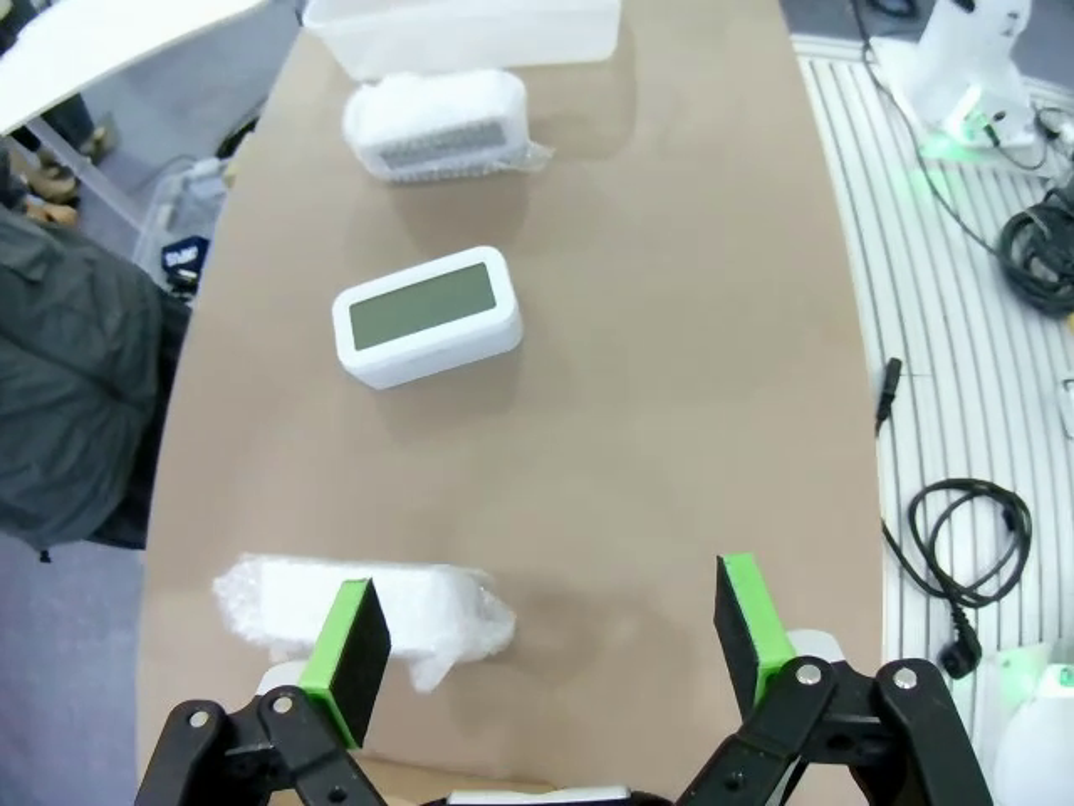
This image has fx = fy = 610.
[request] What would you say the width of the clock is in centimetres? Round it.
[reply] 8 cm
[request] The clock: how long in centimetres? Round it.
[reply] 14 cm
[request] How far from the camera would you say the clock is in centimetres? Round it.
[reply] 43 cm
